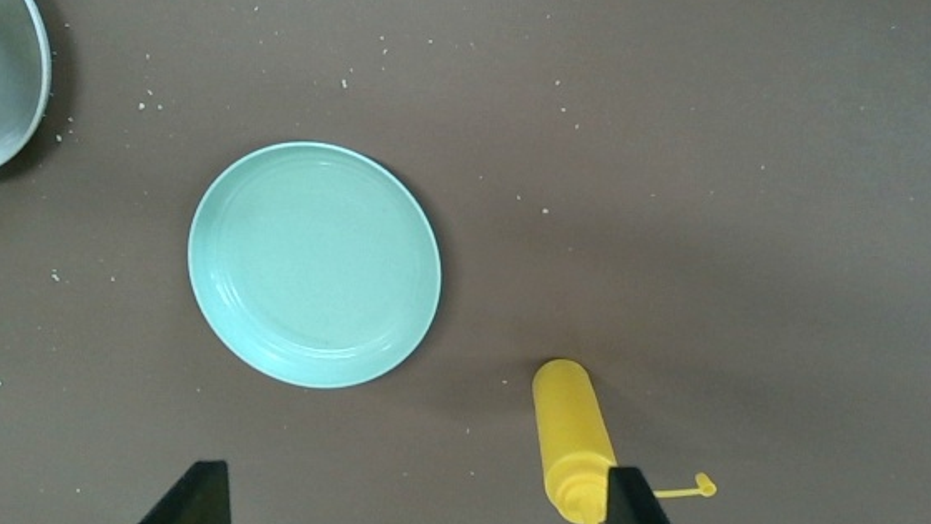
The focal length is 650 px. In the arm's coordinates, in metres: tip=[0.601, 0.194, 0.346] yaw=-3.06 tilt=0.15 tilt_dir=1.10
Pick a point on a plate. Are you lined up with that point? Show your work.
Plate: pixel (313, 247)
Where the gripper would land: (482, 215)
Gap right in the picture ≈ -0.136 m
Gap up in the picture ≈ -0.026 m
Picture right, in the arm's axes = (cos(yaw), sin(yaw)) = (cos(-3.06), sin(-3.06)) = (-0.997, -0.082)
Picture up, in the arm's axes = (-sin(yaw), cos(yaw)) = (0.082, -0.997)
Move = gap right · picture right + gap up · picture up = -0.136 · (-0.997, -0.082) + (-0.026) · (0.082, -0.997) = (0.133, 0.037) m
New position = tip + move = (0.601, 0.194) + (0.133, 0.037) = (0.734, 0.231) m
Distance to move = √(0.133² + 0.037²) = 0.138 m
Lined up (within 0.02 m)? 0.138 ≥ 0.02, so no
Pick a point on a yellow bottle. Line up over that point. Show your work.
Yellow bottle: pixel (574, 441)
Where the gripper would land: (482, 215)
Gap right in the picture ≈ 0.064 m
Gap up in the picture ≈ -0.127 m
Picture right, in the arm's axes = (cos(yaw), sin(yaw)) = (cos(-3.06), sin(-3.06)) = (-0.997, -0.082)
Picture up, in the arm's axes = (-sin(yaw), cos(yaw)) = (0.082, -0.997)
Move = gap right · picture right + gap up · picture up = 0.064 · (-0.997, -0.082) + (-0.127) · (0.082, -0.997) = (-0.074, 0.121) m
New position = tip + move = (0.601, 0.194) + (-0.074, 0.121) = (0.527, 0.315) m
Distance to move = √((-0.074)² + 0.121²) = 0.142 m
Lined up before moving (within 0.02 m)? 0.142 ≥ 0.02, so no
